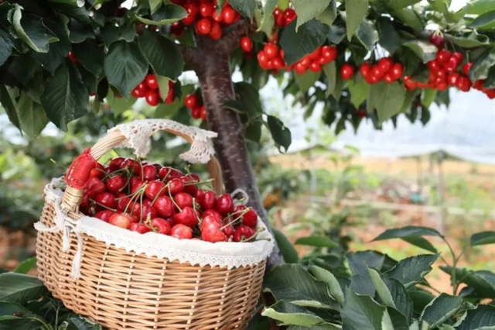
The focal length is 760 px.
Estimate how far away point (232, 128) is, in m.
1.247
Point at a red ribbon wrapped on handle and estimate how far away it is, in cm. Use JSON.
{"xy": [80, 170], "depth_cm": 95.8}
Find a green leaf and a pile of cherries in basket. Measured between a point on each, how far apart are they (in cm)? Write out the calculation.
Green leaf: at (296, 287), depth ≈ 108.9 cm
Pile of cherries in basket: at (164, 204), depth ≈ 101.7 cm
Offset across the image ≈ 21.9 cm
Depth offset = 108.9 − 101.7 = 7.2 cm
Total distance = √(offset across the image² + depth offset²) = √(21.9² + 7.2²) = 23.1 cm
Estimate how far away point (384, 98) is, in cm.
131.6
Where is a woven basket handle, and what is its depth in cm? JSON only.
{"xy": [137, 142], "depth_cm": 101.3}
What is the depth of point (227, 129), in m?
1.244
